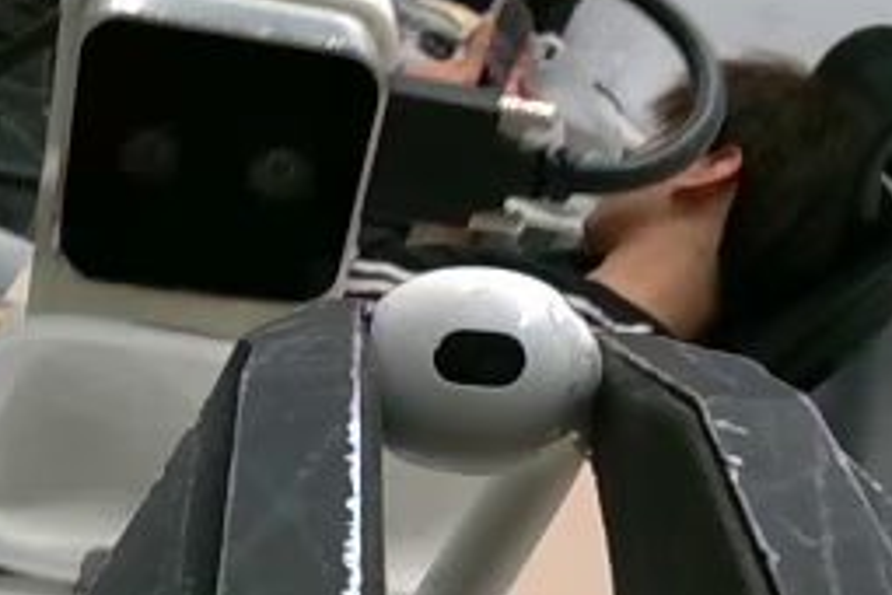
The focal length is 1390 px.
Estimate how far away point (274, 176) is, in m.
0.179
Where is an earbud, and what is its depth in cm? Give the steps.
Pixel: (487, 369)
Edge pixels: (486, 271), (486, 470)
Span in the image = 470 - 271 = 199 px
Actual span ≈ 1.5 cm
Distance = focal length * actual span / span in the image = 1390 * 1.5 / 199 = 10.5 cm
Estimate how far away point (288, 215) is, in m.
0.181
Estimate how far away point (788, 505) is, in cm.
7.1
